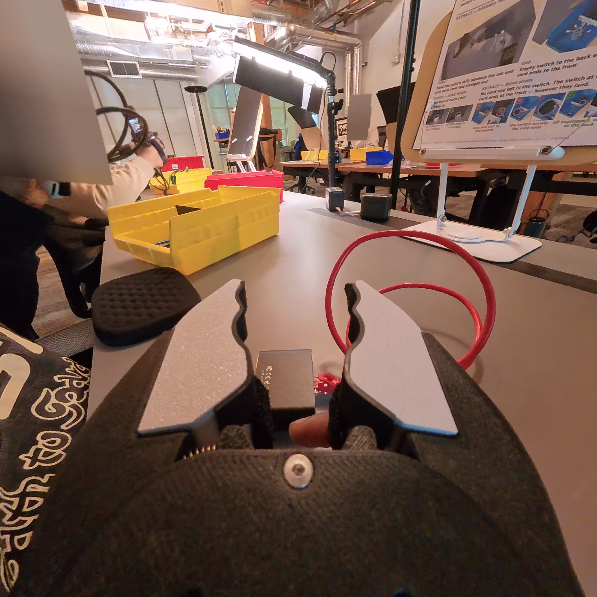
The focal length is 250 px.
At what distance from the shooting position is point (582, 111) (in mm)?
329

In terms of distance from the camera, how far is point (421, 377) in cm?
7.4

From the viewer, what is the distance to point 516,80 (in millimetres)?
376

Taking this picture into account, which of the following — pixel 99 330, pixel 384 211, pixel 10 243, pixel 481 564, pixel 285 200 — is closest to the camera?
pixel 481 564

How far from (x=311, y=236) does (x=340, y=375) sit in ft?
1.346

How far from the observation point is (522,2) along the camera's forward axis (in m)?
0.362

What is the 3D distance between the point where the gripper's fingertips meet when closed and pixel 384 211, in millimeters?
604

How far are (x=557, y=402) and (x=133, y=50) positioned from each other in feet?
24.513

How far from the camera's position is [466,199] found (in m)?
3.365

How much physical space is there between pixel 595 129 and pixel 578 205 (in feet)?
13.907

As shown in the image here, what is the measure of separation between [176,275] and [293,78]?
74.1 centimetres

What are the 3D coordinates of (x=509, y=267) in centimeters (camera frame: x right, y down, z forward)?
(34.1, -5.0, 40.5)

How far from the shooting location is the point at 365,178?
7.374 ft

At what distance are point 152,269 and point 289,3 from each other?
613.5cm

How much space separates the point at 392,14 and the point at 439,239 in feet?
20.833

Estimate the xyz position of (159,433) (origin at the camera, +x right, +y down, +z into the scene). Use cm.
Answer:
(-3.3, 3.2, 6.0)

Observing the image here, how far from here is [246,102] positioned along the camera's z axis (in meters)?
1.169

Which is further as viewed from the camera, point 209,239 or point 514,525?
point 209,239

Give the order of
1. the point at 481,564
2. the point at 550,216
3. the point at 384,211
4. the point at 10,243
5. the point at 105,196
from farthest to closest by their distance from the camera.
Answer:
1. the point at 550,216
2. the point at 105,196
3. the point at 384,211
4. the point at 10,243
5. the point at 481,564

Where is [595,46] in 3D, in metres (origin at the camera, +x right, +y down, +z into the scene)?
(0.373, -0.316, 0.315)

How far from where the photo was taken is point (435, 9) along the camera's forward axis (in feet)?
12.196

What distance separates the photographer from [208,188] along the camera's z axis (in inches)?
24.87

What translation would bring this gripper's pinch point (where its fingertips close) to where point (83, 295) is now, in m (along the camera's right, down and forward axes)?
(-0.880, -0.005, 0.879)

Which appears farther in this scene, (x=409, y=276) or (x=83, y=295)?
(x=83, y=295)

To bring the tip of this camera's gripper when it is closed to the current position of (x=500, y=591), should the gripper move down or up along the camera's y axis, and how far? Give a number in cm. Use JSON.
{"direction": "down", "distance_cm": 5.1}

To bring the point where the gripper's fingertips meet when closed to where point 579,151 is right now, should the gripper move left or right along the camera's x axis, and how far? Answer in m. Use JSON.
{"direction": "right", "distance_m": 0.378}

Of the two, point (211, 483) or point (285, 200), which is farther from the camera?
point (285, 200)
